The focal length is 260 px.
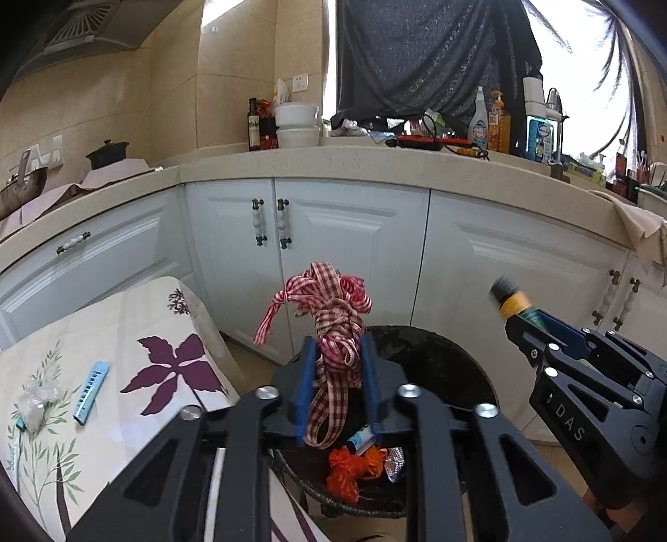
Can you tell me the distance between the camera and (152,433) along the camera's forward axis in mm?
140

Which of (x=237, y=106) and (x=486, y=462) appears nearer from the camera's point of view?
(x=486, y=462)

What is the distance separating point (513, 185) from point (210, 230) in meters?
0.79

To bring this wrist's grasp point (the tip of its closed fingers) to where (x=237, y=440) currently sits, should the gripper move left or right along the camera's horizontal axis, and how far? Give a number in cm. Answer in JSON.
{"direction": "left", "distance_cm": 2.7}

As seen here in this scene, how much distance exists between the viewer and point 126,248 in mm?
564

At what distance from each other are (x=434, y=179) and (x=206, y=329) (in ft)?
1.67

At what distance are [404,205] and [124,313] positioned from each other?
497 mm

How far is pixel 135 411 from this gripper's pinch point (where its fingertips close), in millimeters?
203

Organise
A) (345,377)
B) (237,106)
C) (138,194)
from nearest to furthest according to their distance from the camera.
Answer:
(345,377), (138,194), (237,106)

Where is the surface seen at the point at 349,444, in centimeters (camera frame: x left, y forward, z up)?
(-1.7, 30.4, -22.8)

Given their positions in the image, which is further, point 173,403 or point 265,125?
point 265,125

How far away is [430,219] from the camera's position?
426 mm

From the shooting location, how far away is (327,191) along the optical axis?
491mm

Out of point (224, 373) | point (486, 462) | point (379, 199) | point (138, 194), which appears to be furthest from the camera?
point (138, 194)

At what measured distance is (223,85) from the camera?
723 mm

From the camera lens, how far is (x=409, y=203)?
1.411ft

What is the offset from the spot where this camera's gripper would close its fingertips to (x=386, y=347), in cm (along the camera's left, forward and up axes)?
(-7.6, 25.1, -6.9)

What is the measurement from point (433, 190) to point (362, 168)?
0.13m

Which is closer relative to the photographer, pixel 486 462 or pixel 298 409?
pixel 486 462

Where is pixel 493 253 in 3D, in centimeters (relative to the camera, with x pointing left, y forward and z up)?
(-27.8, 39.2, 4.7)

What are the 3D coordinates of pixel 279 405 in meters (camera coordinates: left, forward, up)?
(0.019, 0.076, -0.041)

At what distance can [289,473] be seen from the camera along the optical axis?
18.2cm

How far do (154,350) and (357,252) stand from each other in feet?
1.36

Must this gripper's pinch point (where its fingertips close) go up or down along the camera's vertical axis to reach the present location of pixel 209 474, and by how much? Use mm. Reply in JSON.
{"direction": "down", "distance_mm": 22}

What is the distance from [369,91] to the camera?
86.0cm

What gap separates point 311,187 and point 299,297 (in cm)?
41.7

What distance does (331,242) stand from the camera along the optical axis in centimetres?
54.8
